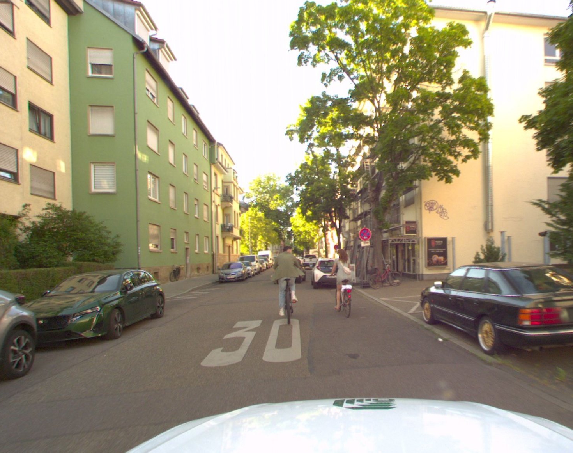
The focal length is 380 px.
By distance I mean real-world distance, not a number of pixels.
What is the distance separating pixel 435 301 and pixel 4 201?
607 inches

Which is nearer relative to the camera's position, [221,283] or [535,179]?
[535,179]

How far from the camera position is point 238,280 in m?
28.0

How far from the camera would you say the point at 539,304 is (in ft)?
14.7

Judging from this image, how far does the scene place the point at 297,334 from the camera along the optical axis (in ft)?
24.6

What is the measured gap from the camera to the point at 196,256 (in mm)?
33839

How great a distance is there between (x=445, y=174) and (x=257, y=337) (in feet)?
47.7

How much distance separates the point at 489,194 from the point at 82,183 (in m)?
21.2

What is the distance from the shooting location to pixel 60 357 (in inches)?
279

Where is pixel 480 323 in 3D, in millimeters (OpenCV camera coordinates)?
(3179, 1554, 5611)

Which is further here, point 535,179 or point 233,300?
point 535,179

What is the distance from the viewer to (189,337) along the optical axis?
7.87 m

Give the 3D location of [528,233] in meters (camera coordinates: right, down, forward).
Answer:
(13.58, 0.32, 19.11)

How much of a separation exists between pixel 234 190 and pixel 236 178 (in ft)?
10.1

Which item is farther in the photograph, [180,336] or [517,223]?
[517,223]

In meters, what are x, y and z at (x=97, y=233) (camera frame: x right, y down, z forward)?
(-7.46, 0.36, 17.29)

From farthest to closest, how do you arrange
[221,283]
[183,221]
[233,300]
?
[183,221]
[221,283]
[233,300]

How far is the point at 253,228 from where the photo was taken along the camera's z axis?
75982 millimetres

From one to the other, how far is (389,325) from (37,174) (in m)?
17.9

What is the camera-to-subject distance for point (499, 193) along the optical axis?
761 inches

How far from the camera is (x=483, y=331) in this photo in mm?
5500

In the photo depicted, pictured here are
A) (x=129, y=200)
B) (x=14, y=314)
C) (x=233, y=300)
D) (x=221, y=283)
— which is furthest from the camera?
(x=221, y=283)

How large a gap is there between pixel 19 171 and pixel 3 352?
12.8 metres
